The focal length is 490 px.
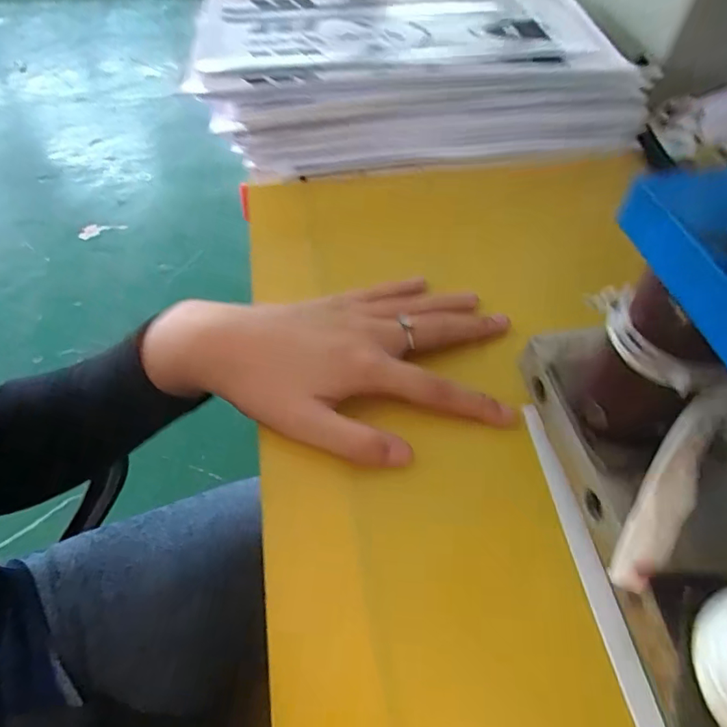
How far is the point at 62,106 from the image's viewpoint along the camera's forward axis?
2114mm

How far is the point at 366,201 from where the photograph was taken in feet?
1.30

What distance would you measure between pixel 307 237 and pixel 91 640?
37.1 cm

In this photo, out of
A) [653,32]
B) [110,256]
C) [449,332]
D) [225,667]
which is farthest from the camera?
[110,256]

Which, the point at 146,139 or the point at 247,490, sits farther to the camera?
the point at 146,139

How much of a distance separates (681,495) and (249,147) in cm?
34.8

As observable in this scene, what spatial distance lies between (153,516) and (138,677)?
135 millimetres

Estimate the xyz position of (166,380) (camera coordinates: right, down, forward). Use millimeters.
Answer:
(-100, 8, 247)

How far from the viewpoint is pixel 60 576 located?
0.42 meters

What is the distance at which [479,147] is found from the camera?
402 mm

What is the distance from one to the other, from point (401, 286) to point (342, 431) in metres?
0.10

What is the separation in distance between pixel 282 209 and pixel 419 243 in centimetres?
12.7

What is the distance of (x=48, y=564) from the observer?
1.429 feet

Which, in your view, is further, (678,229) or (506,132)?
(506,132)

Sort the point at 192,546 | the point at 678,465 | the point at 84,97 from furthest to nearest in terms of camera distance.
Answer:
the point at 84,97 > the point at 192,546 > the point at 678,465

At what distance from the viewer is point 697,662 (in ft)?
0.50

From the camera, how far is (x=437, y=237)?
0.44 m

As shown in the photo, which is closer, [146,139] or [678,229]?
[678,229]

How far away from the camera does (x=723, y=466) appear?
202mm

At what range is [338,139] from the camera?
0.38 metres

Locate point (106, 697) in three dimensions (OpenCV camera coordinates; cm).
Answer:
(-19.9, 25.8, 37.7)

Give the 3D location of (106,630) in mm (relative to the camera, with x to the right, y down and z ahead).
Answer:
(-203, 211, 386)

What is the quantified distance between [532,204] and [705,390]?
0.916 feet
